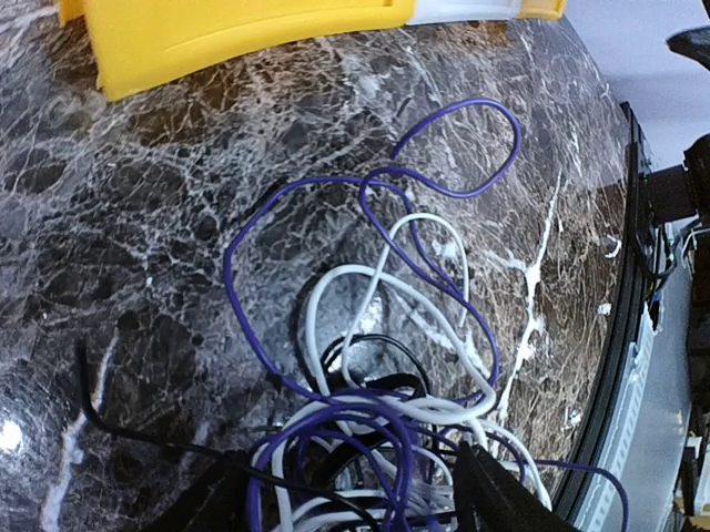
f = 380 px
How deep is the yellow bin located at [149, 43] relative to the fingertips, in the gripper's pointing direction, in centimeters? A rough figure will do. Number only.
2
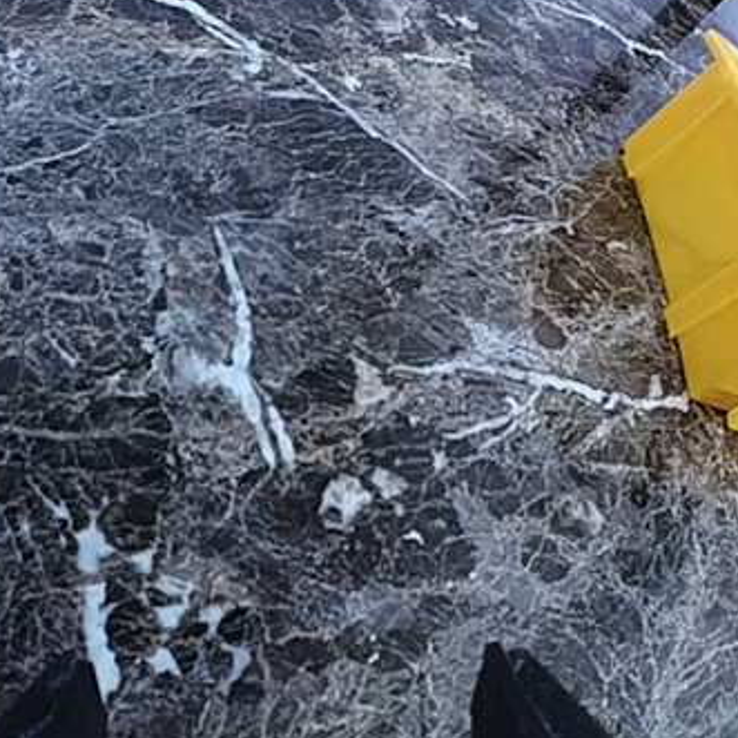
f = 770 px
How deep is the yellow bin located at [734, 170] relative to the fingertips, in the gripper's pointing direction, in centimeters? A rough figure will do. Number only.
22
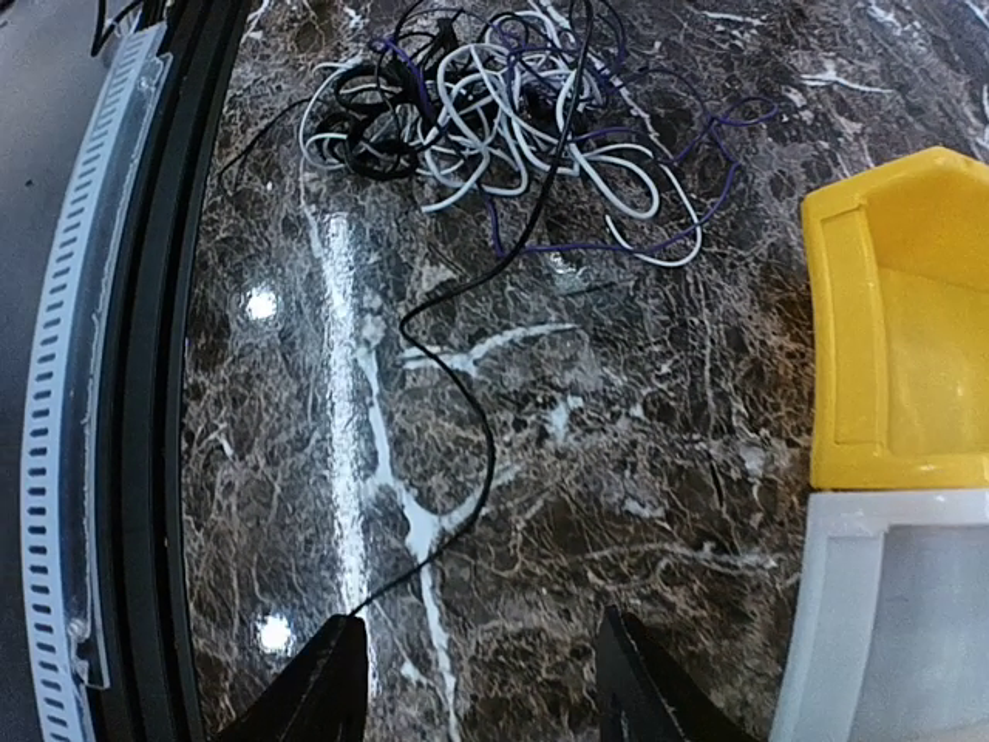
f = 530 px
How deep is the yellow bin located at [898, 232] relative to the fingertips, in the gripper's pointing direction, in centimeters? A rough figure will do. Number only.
12
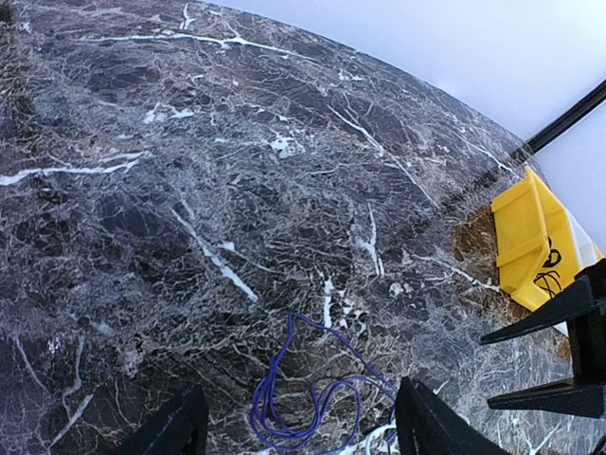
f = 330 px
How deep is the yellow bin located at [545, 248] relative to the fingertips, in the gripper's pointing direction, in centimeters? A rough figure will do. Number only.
18
